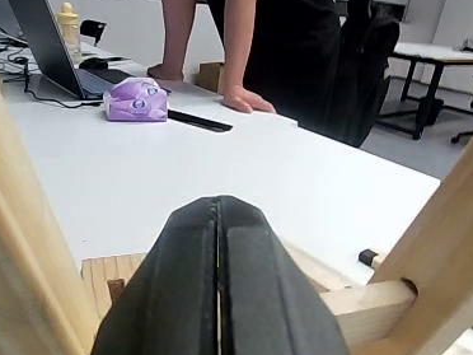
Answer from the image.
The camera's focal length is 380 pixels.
Prompt: Moving the purple tissue pack toward the laptop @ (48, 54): is that a move to the left or to the right in this view?
Response: Left

Prompt: Does the width of the purple tissue pack fall short of 2 in? Answer yes or no.
Response: No

